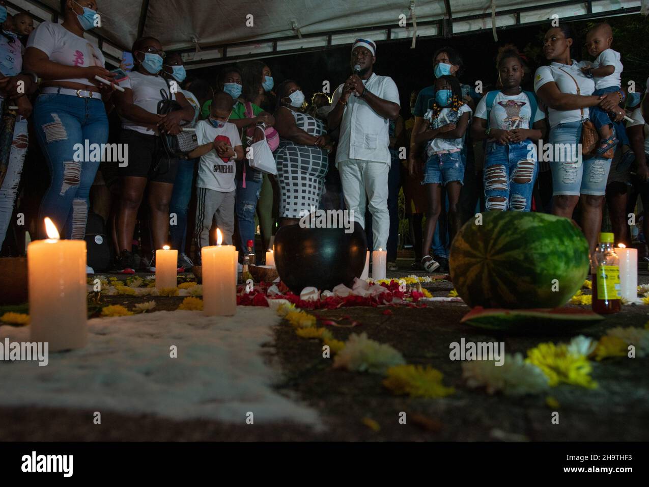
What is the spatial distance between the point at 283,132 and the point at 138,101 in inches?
59.6

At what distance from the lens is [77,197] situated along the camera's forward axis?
4.04 m

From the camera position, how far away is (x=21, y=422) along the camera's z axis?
0.86 m

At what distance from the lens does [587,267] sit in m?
1.94

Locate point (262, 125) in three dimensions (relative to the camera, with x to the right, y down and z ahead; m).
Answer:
(-0.76, -1.46, 5.54)

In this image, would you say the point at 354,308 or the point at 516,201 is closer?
the point at 354,308

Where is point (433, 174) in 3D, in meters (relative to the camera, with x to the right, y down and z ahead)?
(1.25, -0.78, 5.13)

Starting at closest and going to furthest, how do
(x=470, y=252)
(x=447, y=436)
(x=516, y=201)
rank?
(x=447, y=436)
(x=470, y=252)
(x=516, y=201)

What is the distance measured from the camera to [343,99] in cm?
448

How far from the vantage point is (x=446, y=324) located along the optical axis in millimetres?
1920

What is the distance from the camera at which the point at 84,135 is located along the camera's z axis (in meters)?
3.93

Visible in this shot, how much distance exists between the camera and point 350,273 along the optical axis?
2.79 metres

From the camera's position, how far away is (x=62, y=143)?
3.72 meters

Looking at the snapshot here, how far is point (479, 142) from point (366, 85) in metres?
1.84

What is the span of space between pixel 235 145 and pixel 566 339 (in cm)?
443

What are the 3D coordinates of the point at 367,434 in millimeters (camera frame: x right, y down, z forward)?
(80, 353, 833)

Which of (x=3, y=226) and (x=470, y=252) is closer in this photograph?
(x=470, y=252)

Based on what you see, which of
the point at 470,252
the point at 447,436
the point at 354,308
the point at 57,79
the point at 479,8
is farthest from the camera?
the point at 479,8

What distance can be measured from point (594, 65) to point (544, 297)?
3.71 meters

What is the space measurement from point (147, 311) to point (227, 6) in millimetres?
4856

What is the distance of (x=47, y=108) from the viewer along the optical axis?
369 cm

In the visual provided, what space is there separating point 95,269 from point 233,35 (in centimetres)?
364

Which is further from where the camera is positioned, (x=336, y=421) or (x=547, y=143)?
(x=547, y=143)
